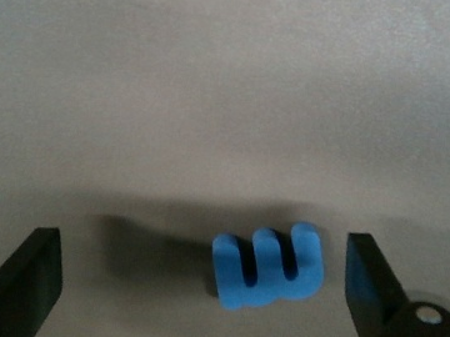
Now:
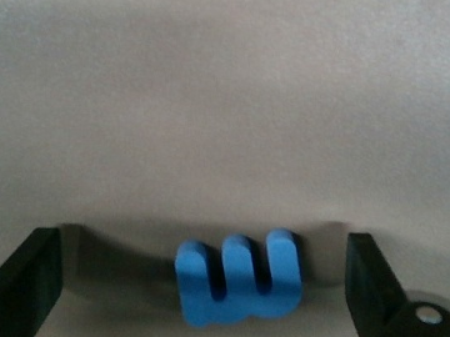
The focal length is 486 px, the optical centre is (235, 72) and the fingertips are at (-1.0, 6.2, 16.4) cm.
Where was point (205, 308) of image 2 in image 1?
[238, 293]
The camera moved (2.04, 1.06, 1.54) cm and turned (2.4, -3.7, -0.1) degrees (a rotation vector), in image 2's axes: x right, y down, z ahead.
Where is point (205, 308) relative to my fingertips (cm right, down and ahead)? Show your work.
Match in image 1: (238, 293)
Lens distortion: small
Without the rotation = (238, 293) rotated by (-2.4, 3.7, 0.1) degrees = (269, 319)
Shift in x = 269 - 205 = 64 px
Pixels from centre = 269 - 235 = 34 px
Depth = (focal length * move right - pixels from centre * move ahead) / shift = (486 * 2.04 - 34 * 1.54) / 64 = (991.44 - 52.36) / 64 = 939.08 / 64 = 14.7 cm
Right of the camera = (x - centre x) * depth / focal length = (205 - 235) * 14.7 / 486 = -0.9 cm
Down from the camera = (y - centre y) * depth / focal length = (308 - 72) * 14.7 / 486 = 7.1 cm
Offset = (right, down, depth) - fingertips = (-0.9, 7.1, 14.7) - (-1.0, 6.2, 16.4) = (0.1, 0.9, -1.7) cm
Between the fingers? yes
